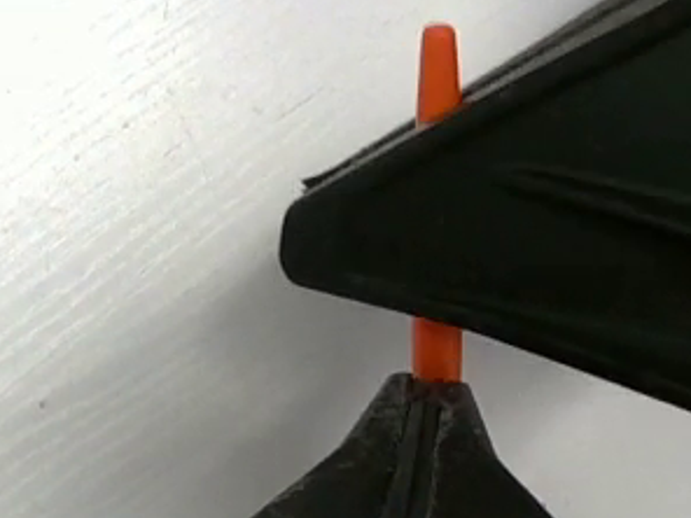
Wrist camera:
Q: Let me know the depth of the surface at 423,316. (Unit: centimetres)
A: 13.8 centimeters.
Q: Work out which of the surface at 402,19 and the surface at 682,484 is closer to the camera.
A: The surface at 402,19.
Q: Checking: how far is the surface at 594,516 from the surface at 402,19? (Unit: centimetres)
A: 15.8 centimeters.
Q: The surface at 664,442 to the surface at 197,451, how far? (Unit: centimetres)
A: 14.5 centimeters.
